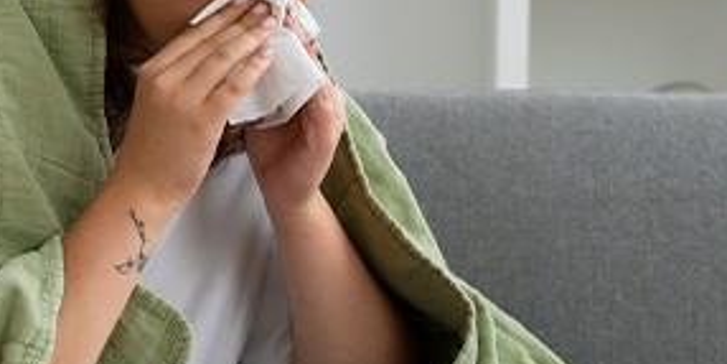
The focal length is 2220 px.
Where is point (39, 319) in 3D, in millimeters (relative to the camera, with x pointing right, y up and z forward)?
(-208, -88, 1417)

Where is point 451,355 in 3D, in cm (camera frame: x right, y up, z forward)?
(7, -13, 172)

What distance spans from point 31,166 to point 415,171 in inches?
19.1

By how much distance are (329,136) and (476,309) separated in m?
0.18

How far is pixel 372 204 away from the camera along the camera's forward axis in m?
1.67

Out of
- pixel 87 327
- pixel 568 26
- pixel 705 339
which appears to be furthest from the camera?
pixel 568 26

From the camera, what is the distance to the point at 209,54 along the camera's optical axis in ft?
5.01

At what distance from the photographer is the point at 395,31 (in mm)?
3117

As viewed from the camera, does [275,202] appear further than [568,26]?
No

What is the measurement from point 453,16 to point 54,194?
1.61 metres

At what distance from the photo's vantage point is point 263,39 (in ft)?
5.02

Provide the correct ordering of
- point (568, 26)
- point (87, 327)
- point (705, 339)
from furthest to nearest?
1. point (568, 26)
2. point (705, 339)
3. point (87, 327)

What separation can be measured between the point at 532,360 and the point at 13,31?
1.63 feet

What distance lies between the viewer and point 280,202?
1.63m

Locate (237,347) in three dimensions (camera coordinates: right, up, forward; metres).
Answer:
(-0.09, -0.12, 1.67)

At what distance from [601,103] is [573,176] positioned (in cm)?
9

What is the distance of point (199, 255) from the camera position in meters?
1.66

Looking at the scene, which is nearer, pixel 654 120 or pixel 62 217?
pixel 62 217

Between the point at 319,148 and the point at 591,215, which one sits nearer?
the point at 319,148

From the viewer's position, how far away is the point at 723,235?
193cm

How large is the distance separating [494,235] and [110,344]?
1.57 ft

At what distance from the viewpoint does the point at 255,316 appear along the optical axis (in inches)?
67.4

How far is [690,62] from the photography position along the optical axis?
10.3 feet
